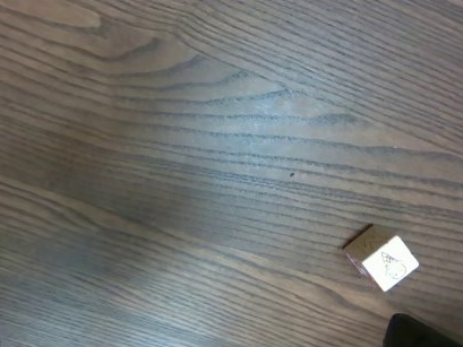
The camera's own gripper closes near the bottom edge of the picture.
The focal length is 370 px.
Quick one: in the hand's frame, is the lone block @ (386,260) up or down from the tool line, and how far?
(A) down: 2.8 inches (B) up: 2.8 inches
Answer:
A
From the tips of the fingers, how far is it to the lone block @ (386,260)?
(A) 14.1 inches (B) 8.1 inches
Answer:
B
